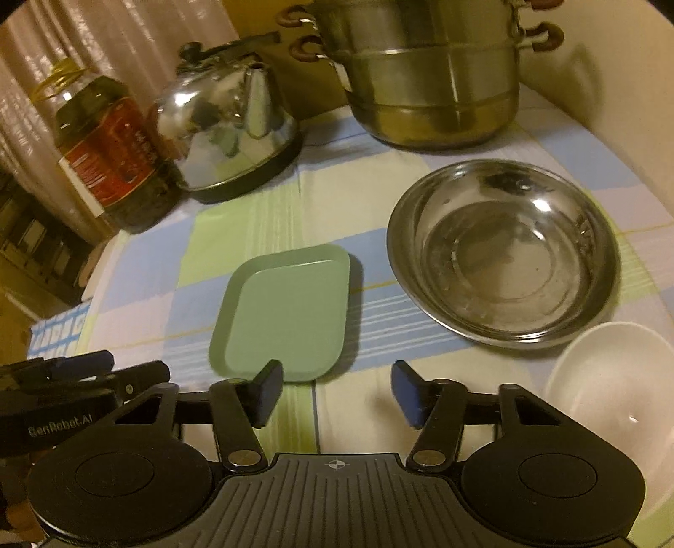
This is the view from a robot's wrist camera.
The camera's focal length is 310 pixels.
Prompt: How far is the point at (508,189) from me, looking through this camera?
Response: 272 millimetres

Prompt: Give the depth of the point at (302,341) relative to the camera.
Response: 270 millimetres

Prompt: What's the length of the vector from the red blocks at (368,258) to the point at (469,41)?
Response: not in the image

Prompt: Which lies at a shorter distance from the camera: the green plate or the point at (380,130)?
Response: the green plate

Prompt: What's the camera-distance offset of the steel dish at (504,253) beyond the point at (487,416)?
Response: 178 millimetres

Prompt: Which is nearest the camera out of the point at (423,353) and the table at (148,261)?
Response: the point at (423,353)

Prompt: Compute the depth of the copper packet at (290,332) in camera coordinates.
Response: can't see any copper packet

